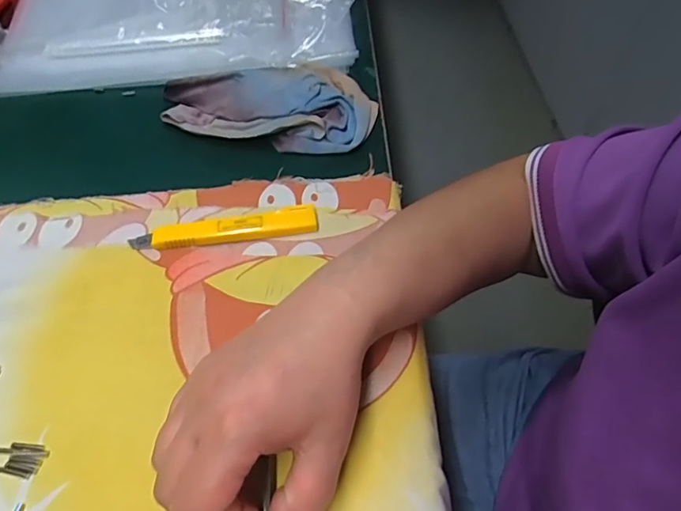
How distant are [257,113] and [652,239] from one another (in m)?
0.298

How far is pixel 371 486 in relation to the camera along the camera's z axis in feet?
0.806

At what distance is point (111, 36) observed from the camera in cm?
46.7

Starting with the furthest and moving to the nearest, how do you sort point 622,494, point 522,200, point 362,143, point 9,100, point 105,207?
1. point 9,100
2. point 362,143
3. point 105,207
4. point 522,200
5. point 622,494

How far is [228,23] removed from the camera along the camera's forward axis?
1.566ft

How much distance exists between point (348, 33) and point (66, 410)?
408 mm

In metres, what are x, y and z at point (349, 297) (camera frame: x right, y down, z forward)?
(0.005, 0.021, 0.247)

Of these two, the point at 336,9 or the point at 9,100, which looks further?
the point at 336,9

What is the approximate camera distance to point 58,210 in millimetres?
364

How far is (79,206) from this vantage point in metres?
0.367

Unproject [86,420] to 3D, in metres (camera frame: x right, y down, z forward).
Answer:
(-0.140, 0.091, 0.273)

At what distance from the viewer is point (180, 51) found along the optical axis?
479 mm

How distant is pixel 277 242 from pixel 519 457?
304 mm

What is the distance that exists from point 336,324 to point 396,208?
0.496ft

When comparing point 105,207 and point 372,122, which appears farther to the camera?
point 372,122

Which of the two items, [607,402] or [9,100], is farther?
[9,100]

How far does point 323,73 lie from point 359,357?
0.292m

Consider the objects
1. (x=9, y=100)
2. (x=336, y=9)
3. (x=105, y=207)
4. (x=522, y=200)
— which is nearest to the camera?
(x=522, y=200)

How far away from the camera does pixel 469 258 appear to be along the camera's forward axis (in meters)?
0.303

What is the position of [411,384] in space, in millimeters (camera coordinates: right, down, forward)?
(42, 75, 286)

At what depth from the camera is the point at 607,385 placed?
10.30 inches

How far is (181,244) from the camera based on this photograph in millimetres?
341

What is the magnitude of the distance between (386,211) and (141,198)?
183 mm
